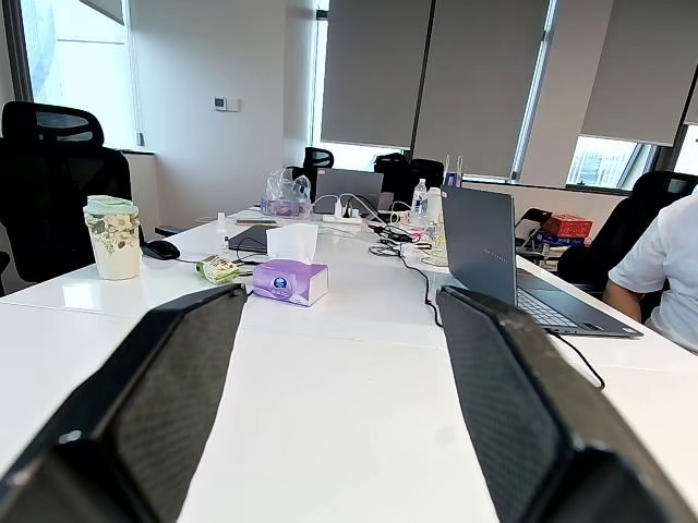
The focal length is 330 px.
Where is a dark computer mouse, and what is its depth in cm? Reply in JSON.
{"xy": [158, 250], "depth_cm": 79.2}
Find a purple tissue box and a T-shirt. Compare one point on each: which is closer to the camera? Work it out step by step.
Purple tissue box: at (287, 280), depth ≈ 61.2 cm
T-shirt: at (665, 253), depth ≈ 90.0 cm
Compare the depths: 61.2 < 90.0
Answer: purple tissue box
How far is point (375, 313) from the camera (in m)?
0.62
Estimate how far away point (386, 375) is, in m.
0.43
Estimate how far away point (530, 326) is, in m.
0.07
